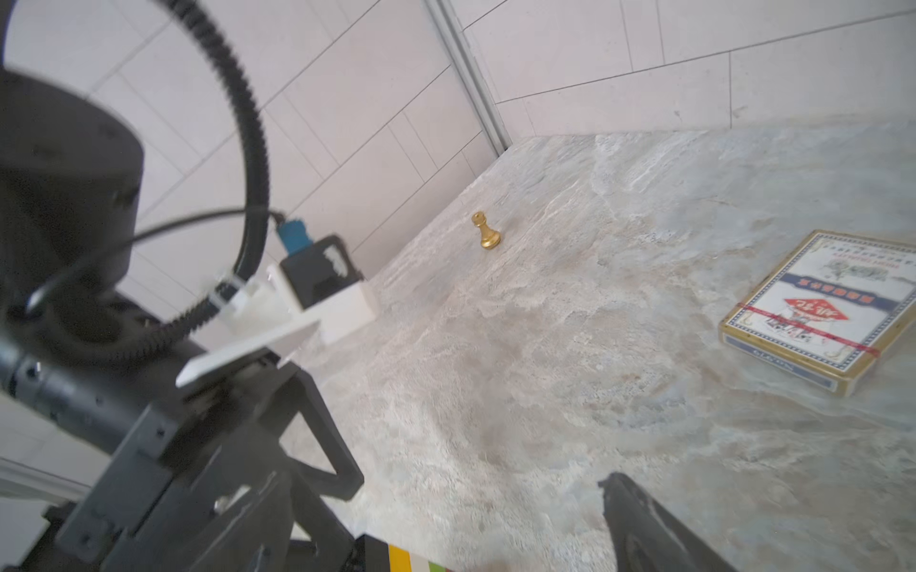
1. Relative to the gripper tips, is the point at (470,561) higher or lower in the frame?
Lower.
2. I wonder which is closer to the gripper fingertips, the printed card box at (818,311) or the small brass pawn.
The printed card box.
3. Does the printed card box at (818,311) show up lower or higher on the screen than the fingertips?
Higher.
